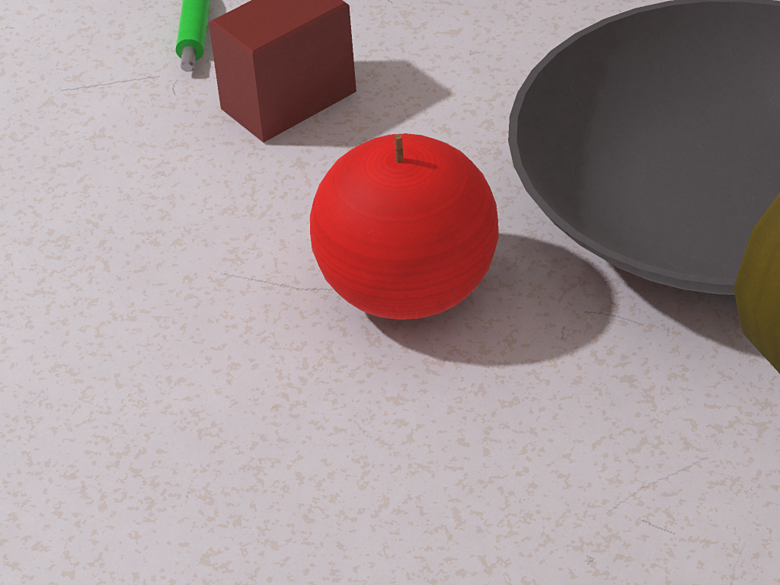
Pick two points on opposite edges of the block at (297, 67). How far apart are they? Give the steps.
Actual size ≈ 5.2 cm
Endpoints: (217, 74), (353, 63)
Apparent size = sqrt((353 - 217)^2 + (74 - 63)^2) = 136 px
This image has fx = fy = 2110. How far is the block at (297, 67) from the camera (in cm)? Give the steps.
Depth = focal length * actual size / apparent size = 2110 * 5.2 / 136 = 80.7 cm
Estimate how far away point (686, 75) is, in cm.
78.6
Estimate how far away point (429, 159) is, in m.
0.69
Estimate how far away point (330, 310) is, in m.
0.72
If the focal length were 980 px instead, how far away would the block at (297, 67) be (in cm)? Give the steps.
Depth = focal length * actual size / apparent size = 980 * 5.2 / 136 = 37.5 cm
